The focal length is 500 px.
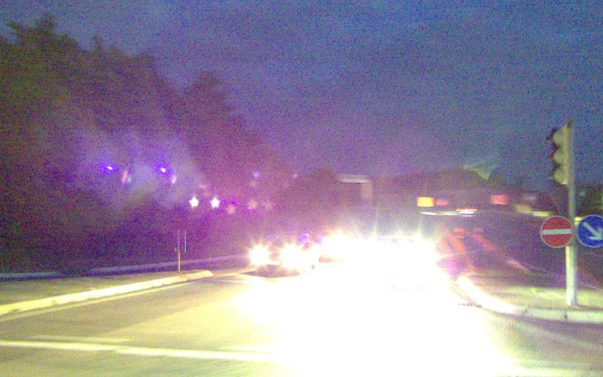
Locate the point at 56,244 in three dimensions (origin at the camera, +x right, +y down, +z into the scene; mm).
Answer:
(-12713, 2791, 25055)

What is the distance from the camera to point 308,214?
6593cm

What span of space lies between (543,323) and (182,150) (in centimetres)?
3311

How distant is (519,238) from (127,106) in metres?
28.7

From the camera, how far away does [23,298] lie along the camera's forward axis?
9.87 meters

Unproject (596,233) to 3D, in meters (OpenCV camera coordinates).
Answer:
(5.64, 0.85, 9.86)

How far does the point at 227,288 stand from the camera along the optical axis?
43.6 ft

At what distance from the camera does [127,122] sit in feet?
105

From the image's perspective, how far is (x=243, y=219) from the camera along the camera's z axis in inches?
1612

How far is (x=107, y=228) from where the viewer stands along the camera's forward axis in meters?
27.3

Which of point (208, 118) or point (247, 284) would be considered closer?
point (247, 284)

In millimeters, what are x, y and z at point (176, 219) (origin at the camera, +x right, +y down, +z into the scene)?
(-8620, 2049, 33736)

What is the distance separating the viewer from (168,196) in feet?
112

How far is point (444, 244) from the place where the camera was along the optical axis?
33929 mm

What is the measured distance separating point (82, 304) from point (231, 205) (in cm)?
2770

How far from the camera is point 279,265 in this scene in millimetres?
17290

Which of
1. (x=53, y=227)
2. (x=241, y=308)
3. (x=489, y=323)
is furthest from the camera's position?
(x=53, y=227)

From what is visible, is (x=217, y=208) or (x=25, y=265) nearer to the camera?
(x=25, y=265)

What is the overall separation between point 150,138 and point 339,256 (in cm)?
1729

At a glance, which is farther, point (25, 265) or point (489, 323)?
point (25, 265)

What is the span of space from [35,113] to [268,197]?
69.7ft

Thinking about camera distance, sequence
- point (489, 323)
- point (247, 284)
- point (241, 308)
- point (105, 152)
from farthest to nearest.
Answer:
point (105, 152) > point (247, 284) > point (241, 308) > point (489, 323)

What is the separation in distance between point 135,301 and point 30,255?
15903 millimetres
